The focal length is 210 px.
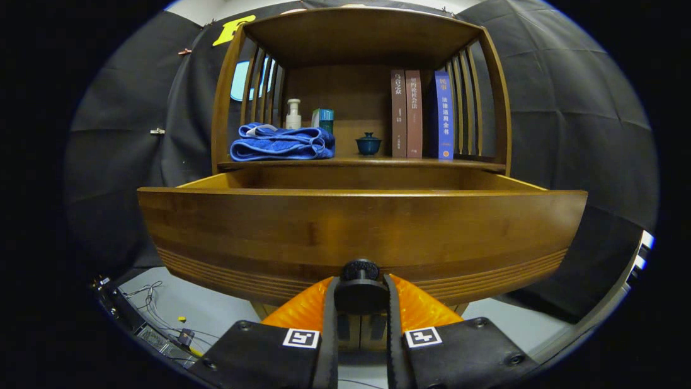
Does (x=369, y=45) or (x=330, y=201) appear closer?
(x=330, y=201)

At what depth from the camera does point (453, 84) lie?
1.469ft

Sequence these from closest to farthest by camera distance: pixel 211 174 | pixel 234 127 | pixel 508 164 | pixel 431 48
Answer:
1. pixel 508 164
2. pixel 431 48
3. pixel 234 127
4. pixel 211 174

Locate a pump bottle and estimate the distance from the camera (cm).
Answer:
[293, 114], 50.7 cm

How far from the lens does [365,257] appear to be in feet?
0.465

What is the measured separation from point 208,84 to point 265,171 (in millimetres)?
1023

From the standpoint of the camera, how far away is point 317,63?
0.548 m

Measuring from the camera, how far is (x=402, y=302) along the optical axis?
10.0 cm

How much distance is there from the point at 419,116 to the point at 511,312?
58.8cm

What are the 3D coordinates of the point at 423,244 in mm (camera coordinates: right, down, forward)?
(56, 41, 137)

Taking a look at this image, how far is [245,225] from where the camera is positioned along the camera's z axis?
0.144m

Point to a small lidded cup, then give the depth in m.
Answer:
[368, 144], 0.519 m

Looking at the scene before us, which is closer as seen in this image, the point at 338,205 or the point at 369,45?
the point at 338,205

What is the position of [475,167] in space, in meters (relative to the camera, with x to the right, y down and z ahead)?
(0.215, -0.052, 0.290)

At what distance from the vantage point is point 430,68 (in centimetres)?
53.3

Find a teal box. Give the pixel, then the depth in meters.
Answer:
(324, 118), 0.500 meters

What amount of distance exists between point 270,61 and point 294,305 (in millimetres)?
630

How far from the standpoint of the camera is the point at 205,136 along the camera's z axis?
90.1 centimetres

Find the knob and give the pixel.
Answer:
[360,282]

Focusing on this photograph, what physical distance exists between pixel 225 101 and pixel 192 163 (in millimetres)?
924

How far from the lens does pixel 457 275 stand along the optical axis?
5.61 inches
